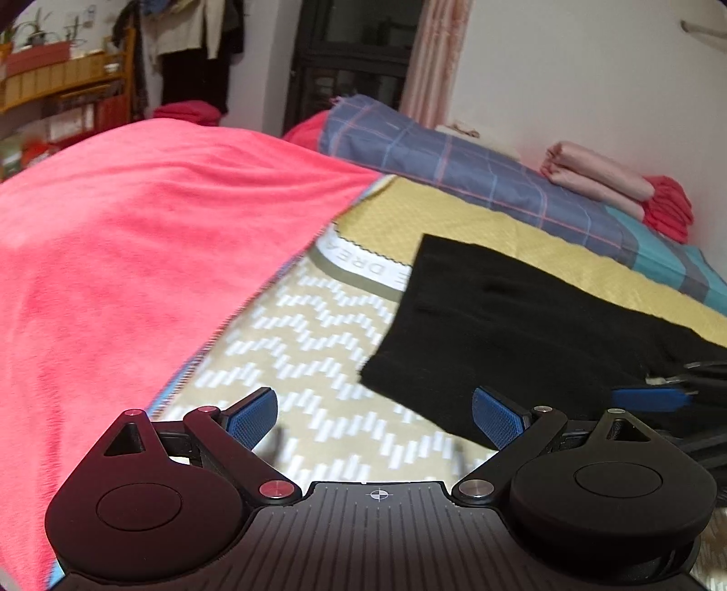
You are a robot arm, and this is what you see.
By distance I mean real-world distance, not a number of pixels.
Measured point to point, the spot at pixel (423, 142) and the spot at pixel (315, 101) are 44.7 inches apart.
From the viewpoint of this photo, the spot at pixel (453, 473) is 6.7 inches away.
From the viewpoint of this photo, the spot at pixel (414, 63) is 51.7 inches away.
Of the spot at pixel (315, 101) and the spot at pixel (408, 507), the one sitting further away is the spot at pixel (315, 101).
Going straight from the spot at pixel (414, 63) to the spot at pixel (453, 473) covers 67.3 inches.
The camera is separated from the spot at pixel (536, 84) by 47.1 inches.
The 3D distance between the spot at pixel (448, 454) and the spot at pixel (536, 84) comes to 65.7 inches.
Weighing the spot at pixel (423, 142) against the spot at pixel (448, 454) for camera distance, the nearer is the spot at pixel (448, 454).
